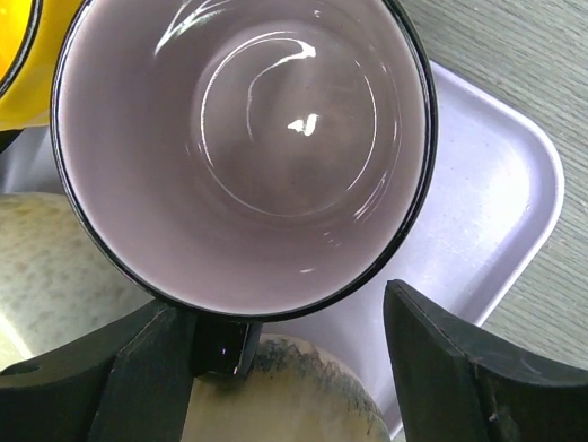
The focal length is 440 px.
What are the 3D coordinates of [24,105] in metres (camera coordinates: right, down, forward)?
(-0.071, -0.030, 0.117)

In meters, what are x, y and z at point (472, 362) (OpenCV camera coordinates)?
(0.032, 0.025, 0.078)

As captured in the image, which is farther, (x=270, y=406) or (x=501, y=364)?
(x=270, y=406)

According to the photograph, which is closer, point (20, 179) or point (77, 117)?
point (77, 117)

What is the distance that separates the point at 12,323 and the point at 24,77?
0.218ft

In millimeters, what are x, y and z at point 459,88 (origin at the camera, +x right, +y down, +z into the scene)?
(63, -50, 169)

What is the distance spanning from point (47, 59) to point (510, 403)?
12.3 cm

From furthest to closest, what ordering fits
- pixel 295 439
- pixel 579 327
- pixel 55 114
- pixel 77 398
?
pixel 579 327
pixel 295 439
pixel 55 114
pixel 77 398

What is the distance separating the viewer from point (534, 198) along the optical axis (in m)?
0.173

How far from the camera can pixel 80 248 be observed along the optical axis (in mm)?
150

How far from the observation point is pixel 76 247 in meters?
0.149

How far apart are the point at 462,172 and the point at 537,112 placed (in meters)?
0.035

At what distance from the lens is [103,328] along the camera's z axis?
0.326 ft

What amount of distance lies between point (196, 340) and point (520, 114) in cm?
14.3

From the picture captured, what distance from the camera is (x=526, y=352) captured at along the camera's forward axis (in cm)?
8.5

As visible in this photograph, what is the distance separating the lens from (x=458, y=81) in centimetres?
16.9

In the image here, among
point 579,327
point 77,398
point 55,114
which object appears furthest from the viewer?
point 579,327

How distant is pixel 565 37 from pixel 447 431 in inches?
5.92

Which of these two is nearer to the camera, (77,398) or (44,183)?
(77,398)

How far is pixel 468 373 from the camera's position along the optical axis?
0.251 ft

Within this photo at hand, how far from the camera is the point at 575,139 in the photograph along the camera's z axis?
6.73 inches

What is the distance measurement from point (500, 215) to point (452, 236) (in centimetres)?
2.1

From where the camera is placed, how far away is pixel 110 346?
0.089 meters
